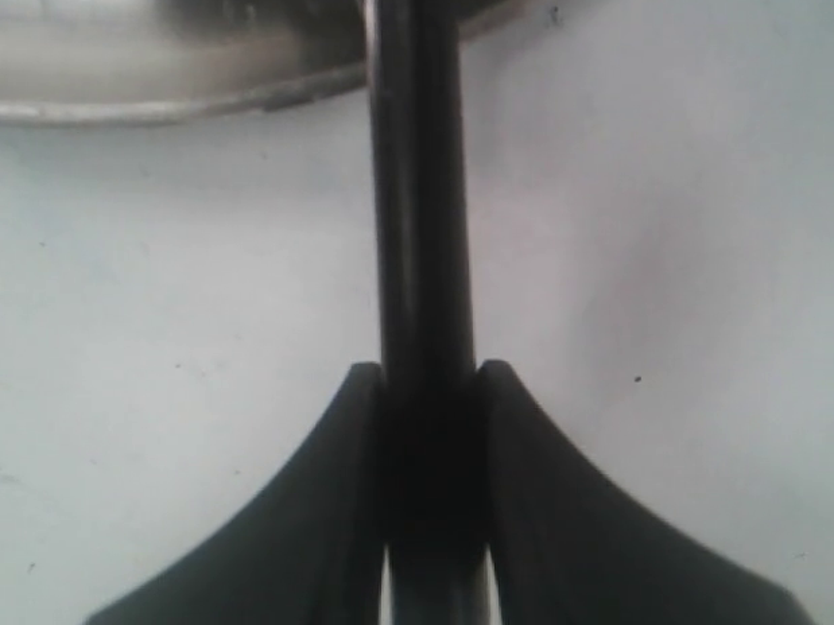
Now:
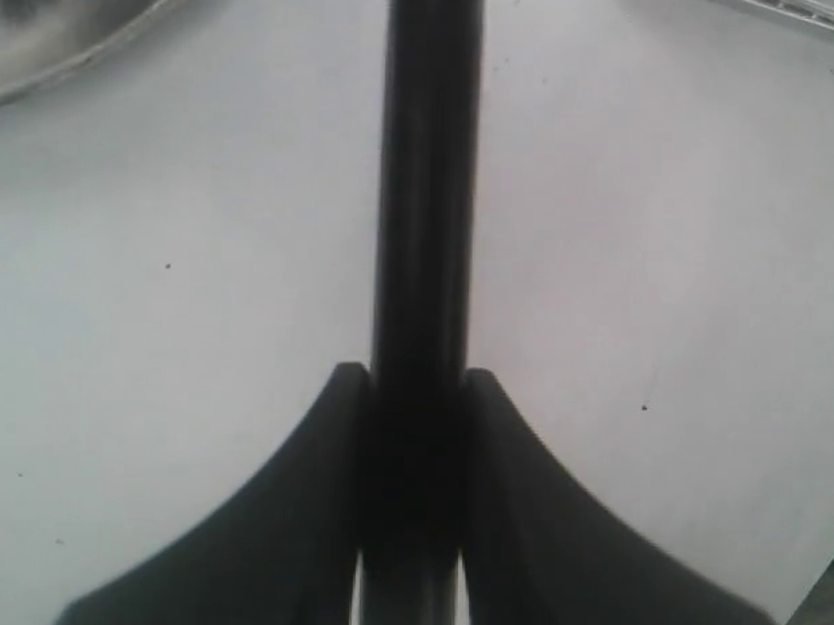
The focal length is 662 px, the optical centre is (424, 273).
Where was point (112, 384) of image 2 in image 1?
hidden
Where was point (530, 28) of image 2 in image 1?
out of view
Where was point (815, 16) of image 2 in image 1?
out of view
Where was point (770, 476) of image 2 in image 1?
out of view
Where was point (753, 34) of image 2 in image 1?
out of view
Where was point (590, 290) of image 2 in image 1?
out of view
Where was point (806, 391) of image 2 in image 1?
out of view
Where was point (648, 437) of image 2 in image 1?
out of view
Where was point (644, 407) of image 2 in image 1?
out of view
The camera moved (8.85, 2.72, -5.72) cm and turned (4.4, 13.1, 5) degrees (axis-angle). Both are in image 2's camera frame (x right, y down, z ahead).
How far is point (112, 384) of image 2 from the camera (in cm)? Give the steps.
Same point in image 1: hidden, so can't triangulate
Estimated depth ≈ 20.8 cm
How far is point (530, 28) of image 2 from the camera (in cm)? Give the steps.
Same point in image 1: out of view, so can't triangulate
Estimated depth ≈ 22.7 cm
